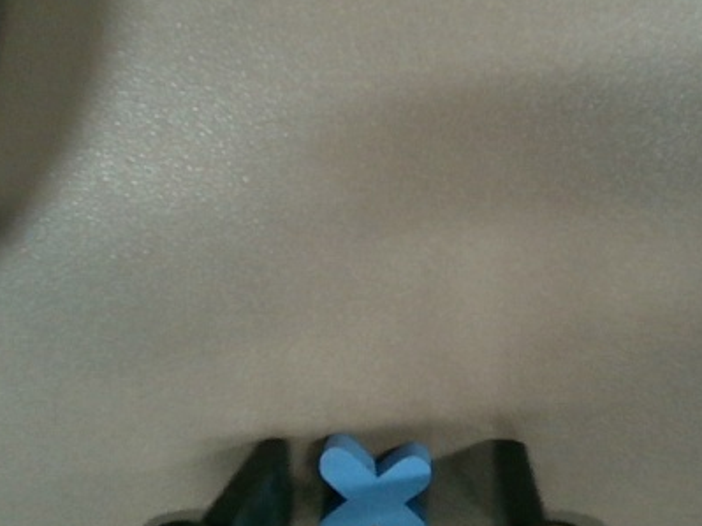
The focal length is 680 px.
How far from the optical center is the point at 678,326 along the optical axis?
0.463 ft

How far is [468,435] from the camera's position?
151 mm

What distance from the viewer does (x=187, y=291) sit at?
15.1 cm

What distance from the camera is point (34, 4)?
143mm

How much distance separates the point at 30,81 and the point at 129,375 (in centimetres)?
6.5

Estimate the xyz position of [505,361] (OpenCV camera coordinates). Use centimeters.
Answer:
(3.4, 2.2, 14.7)

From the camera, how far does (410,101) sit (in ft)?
0.457

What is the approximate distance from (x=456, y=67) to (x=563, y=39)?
23 millimetres

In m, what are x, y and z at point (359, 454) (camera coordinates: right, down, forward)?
(0.002, 0.042, 0.150)

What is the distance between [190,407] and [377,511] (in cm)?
4.7

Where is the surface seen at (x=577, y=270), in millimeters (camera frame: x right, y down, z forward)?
(49, 2, 142)

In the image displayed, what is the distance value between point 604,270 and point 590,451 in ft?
0.136

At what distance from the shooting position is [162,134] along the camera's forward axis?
14.6 centimetres

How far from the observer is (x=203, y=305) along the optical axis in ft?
0.497

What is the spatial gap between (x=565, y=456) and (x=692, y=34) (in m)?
0.095

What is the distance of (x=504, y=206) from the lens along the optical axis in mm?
141

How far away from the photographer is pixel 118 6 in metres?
0.142
